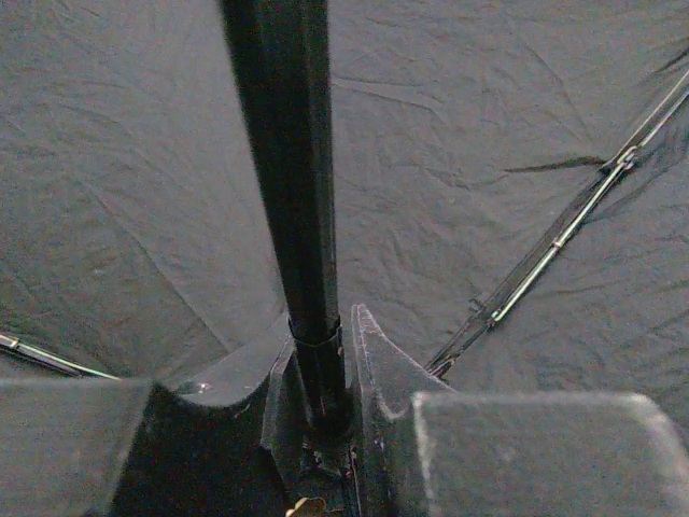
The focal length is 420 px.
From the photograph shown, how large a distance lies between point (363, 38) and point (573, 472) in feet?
1.22

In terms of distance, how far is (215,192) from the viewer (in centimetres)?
29.1

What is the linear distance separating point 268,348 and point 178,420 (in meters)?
0.06

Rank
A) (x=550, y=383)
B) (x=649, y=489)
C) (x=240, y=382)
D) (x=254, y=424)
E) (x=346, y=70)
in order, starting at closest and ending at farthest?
1. (x=649, y=489)
2. (x=254, y=424)
3. (x=240, y=382)
4. (x=550, y=383)
5. (x=346, y=70)

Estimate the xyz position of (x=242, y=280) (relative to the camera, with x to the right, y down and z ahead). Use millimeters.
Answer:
(-68, 11, 274)

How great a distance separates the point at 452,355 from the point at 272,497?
0.19 m

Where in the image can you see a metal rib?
(560,237)

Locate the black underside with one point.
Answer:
[129, 194]

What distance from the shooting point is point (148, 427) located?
1.31 inches

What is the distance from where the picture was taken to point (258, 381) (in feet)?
0.26

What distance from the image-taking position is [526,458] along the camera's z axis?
0.03m

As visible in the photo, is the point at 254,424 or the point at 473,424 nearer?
the point at 473,424

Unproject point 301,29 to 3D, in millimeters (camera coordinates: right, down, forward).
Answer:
(-5, -24, 42)

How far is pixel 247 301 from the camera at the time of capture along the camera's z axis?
0.27m

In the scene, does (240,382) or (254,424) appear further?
(240,382)

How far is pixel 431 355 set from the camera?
0.25 metres

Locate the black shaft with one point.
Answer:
(285, 162)

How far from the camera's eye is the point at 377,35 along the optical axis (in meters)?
0.34

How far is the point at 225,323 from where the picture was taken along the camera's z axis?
0.855 ft
